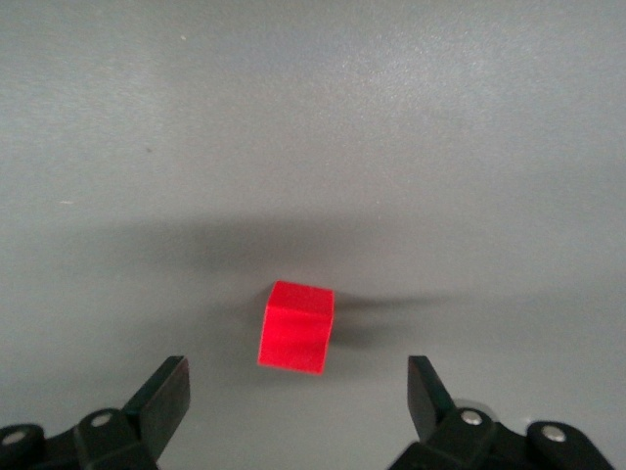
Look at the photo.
red cube visible: YES
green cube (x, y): not in view
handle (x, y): not visible
